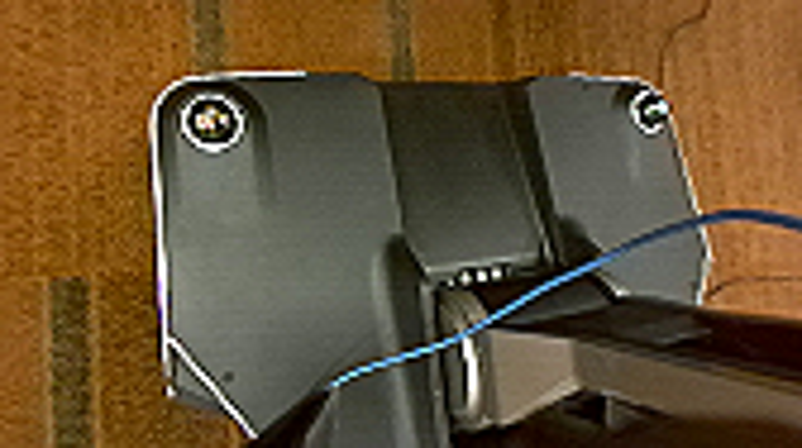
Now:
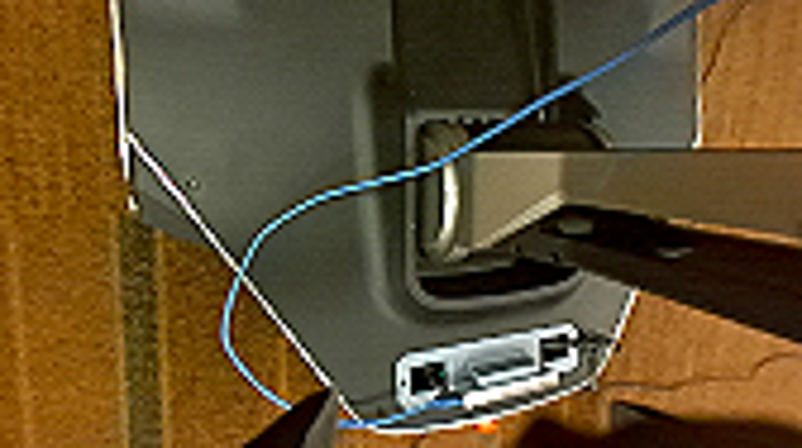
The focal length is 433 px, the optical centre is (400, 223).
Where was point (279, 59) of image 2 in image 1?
[301, 248]
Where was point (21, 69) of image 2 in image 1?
[74, 259]
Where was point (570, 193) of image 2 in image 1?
[583, 378]
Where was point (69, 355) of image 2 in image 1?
out of view
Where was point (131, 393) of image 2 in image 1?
out of view
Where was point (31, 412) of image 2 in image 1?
out of view
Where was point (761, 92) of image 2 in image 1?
[762, 179]
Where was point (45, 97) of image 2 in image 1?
[93, 281]
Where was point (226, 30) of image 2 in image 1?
[254, 231]
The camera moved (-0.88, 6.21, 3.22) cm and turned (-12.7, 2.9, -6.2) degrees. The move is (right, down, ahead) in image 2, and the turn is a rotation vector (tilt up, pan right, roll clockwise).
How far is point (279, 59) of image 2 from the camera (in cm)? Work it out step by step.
In image 1: (301, 248)
Lens distortion: small
Without the rotation = (301, 248) rotated by (12.7, -2.9, 6.2) degrees = (279, 139)
Shift in y = 139 - 59 = 80 px
Pixels from centre = 139 - 223 = -84 px
Depth = (focal length · move down - pixels from centre · move ahead) / shift = (433 · 6.21 - (-84) · 3.22) / 80 = (2688.93 - (-270.48)) / 80 = 2959.41 / 80 = 37.0 cm
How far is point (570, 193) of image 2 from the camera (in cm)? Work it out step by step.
In image 1: (583, 378)
Lens distortion: small
Without the rotation = (583, 378) rotated by (12.7, -2.9, 6.2) degrees = (537, 290)
Shift in y = 290 - 193 = 97 px
Pixels from centre = 290 - 223 = 67 px
Depth = (focal length · move down - pixels from centre · move ahead) / shift = (433 · 6.21 - 67 · 3.22) / 97 = (2688.93 - 215.74) / 97 = 2473.19 / 97 = 25.5 cm
